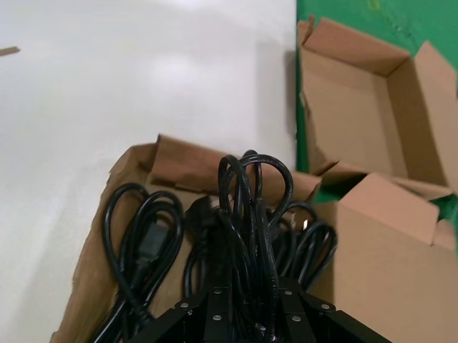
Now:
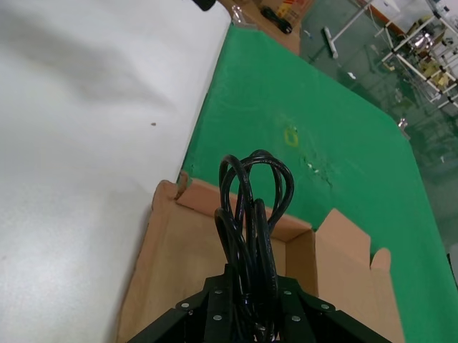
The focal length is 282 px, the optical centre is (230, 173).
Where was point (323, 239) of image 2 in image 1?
[420, 64]
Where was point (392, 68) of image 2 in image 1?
out of view
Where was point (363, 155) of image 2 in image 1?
[440, 15]
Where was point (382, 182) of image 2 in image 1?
out of view
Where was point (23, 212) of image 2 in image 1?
[213, 54]
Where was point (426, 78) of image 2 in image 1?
out of view
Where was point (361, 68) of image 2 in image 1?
out of view
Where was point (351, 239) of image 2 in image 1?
[441, 70]
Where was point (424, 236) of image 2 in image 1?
out of view
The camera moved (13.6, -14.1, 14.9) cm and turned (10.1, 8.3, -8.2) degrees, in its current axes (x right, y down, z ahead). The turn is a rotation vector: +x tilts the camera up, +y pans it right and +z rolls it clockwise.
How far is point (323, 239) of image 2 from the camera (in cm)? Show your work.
Match in image 1: (420, 64)
Lens distortion: small
Corrected for the turn = (420, 64) rotated by (-10.1, -8.3, 8.2) degrees = (368, 146)
Parallax in y = 146 − 239 = -93 px
Pixels from centre = 146 − 173 = -27 px
Depth = (focal length × move down − pixels from centre × move ahead) / parallax = (282 × (-14.1) − (-27) × 14.9) / (-93) = (-3976.2 − (-402.3)) / (-93) = -3573.9 / (-93) = 38.4 cm
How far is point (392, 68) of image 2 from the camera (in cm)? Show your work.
Match in image 1: out of view, so can't triangulate
Depth ≈ 374.3 cm
